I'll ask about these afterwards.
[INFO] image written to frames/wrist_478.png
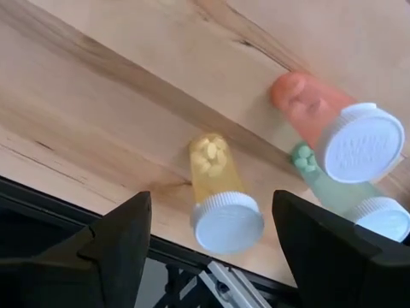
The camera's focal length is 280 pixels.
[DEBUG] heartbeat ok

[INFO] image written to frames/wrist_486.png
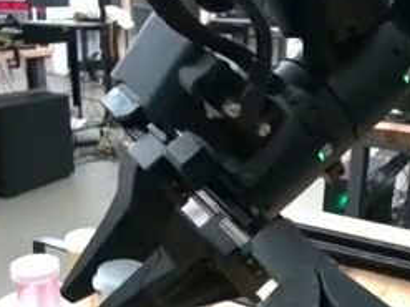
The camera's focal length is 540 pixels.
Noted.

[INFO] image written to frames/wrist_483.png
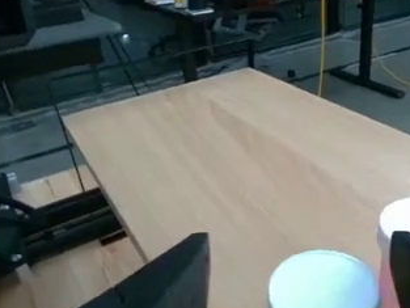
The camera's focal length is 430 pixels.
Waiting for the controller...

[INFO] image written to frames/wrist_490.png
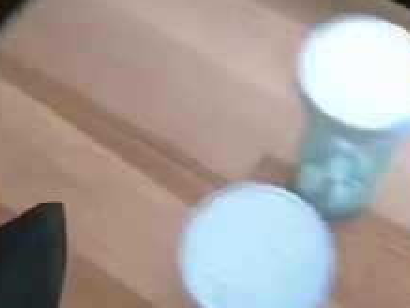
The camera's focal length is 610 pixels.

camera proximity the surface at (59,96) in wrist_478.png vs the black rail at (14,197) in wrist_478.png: The surface at (59,96) in wrist_478.png
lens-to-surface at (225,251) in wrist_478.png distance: 4.4 inches
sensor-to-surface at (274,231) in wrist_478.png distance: 7.9 inches
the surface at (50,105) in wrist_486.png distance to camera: 140.4 inches
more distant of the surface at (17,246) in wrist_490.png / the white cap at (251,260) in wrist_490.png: The white cap at (251,260) in wrist_490.png
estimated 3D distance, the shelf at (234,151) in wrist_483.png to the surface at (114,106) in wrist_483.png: 6.0 inches
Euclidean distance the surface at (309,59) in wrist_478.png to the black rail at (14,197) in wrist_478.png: 7.2 inches
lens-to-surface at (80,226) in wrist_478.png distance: 7.0 inches
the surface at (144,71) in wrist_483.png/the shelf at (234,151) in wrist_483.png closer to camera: The shelf at (234,151) in wrist_483.png
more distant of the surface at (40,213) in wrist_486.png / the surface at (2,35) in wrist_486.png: The surface at (2,35) in wrist_486.png
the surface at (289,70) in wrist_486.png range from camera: 9.8 inches
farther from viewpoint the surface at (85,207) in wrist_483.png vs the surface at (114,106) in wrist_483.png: The surface at (85,207) in wrist_483.png
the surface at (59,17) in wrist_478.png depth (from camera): 4.6 inches
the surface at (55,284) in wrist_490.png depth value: 3.9 inches
